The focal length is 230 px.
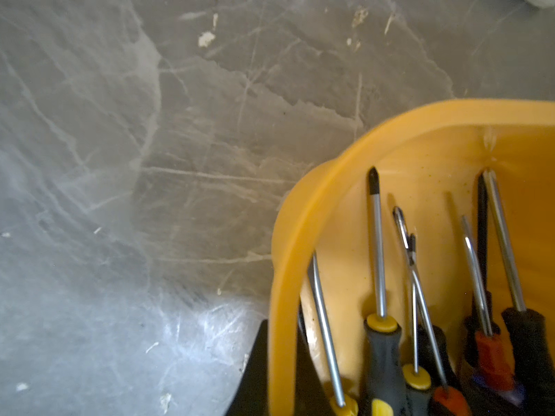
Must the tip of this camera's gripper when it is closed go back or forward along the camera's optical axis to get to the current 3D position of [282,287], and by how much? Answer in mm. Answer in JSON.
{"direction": "back", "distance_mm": 34}

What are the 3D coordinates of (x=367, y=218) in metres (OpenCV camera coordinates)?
(0.047, 0.005, 0.122)

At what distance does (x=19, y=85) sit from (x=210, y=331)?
120mm

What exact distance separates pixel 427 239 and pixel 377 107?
7.3cm

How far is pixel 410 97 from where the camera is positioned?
0.116m

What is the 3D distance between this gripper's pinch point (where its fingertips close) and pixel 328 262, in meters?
0.043

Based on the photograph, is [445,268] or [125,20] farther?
[445,268]

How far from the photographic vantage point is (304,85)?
0.346 feet

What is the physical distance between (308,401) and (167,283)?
7.4cm

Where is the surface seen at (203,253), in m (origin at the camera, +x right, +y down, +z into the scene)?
(-0.034, 0.020, 0.106)

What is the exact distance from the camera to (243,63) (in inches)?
3.87

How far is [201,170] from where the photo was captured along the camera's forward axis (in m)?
0.101

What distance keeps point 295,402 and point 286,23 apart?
0.129 metres

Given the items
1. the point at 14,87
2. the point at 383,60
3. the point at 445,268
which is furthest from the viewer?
the point at 445,268

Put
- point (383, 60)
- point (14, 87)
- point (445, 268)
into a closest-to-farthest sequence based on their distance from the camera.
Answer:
point (14, 87)
point (383, 60)
point (445, 268)

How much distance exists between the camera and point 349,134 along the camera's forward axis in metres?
0.113

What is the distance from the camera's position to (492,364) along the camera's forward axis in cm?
12.6

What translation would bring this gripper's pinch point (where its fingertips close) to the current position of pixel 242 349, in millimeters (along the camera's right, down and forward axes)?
(-17, 18, 21)

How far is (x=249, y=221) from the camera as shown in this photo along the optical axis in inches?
4.29

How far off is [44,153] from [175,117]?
0.166ft

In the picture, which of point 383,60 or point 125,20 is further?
point 383,60

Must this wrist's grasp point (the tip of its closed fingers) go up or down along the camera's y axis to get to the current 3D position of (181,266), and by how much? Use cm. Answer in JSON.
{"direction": "up", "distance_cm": 2.4}

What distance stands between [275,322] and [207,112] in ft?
0.266

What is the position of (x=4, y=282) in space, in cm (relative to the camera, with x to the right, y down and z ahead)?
(-10.9, 2.8, 9.2)

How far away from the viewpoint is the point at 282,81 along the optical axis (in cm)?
10.3

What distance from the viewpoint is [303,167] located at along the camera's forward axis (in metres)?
0.111

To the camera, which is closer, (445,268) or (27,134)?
(27,134)
